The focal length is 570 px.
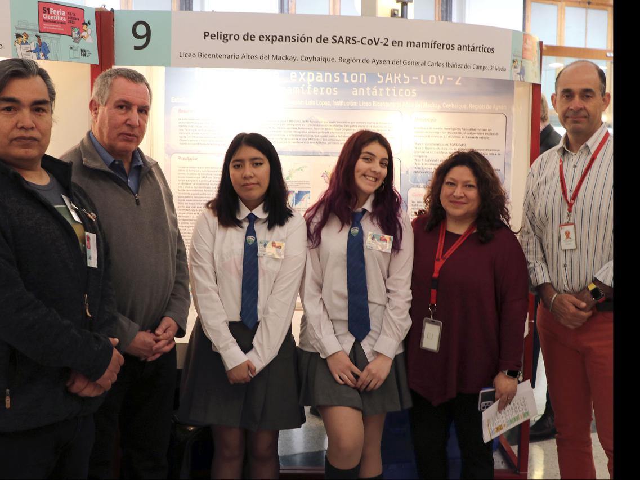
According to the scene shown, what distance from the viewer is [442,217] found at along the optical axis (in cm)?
262

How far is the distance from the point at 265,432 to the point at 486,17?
30.5 ft

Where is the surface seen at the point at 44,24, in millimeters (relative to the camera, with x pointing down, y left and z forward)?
(-1001, 1278, 2683)

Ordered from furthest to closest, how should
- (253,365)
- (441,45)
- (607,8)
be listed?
(607,8) → (441,45) → (253,365)

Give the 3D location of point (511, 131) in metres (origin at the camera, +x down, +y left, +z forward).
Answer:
(-0.61, -1.08, 3.18)

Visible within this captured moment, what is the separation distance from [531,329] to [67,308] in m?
2.40

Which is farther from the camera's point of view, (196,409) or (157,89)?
(157,89)

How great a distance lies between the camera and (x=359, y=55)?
2.88 metres

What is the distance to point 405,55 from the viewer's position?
2.90m

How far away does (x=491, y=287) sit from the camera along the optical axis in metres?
2.44

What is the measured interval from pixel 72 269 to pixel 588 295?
2.06 m

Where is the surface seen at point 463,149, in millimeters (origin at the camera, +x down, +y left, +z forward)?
(-510, -808, 3197)

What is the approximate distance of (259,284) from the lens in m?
2.48

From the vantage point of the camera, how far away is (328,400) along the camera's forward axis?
2.45 metres

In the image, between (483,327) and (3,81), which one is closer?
(3,81)

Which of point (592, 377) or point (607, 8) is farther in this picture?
point (607, 8)

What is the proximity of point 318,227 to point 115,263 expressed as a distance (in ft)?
2.85

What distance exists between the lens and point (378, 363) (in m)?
2.49

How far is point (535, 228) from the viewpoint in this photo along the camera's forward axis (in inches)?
109

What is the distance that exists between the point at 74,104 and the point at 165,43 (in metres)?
0.56

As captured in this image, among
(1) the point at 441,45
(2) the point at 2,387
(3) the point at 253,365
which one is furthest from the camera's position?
(1) the point at 441,45

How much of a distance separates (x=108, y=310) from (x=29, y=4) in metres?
1.61

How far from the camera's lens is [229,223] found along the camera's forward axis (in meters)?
2.50
